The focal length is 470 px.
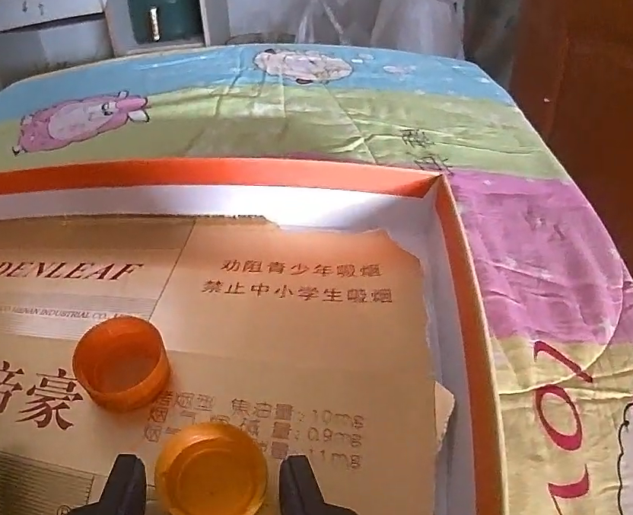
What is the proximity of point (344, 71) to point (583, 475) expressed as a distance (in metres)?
0.362

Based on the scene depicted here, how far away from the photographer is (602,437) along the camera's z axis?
14.5cm

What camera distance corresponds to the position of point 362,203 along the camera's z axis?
20.7cm

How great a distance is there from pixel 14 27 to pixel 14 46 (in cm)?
19.6

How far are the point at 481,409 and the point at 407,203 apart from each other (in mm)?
104

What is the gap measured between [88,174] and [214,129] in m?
0.112

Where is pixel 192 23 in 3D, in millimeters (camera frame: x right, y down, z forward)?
(-376, -825, 1446)

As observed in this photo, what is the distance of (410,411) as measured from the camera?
5.59 inches

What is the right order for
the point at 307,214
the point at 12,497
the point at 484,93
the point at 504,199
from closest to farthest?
the point at 12,497 < the point at 307,214 < the point at 504,199 < the point at 484,93

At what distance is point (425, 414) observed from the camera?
141mm

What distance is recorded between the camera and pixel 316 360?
0.156m

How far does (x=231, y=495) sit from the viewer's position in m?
0.112

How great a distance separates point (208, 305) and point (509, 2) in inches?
56.42

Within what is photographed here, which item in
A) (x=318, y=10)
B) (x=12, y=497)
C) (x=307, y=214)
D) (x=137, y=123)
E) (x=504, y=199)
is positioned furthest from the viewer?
(x=318, y=10)

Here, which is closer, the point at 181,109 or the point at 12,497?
the point at 12,497

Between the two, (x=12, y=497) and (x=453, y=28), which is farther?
(x=453, y=28)

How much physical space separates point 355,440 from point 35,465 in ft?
0.334

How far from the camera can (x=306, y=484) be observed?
10.0 cm

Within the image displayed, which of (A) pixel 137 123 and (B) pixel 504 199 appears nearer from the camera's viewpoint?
(B) pixel 504 199

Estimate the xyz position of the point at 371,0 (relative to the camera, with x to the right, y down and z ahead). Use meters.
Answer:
(0.269, -1.036, 1.691)

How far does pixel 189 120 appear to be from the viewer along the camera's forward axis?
311 mm

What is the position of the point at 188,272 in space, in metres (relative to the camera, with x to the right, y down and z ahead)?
(-0.052, 0.006, 0.188)

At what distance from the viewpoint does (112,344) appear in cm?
14.2
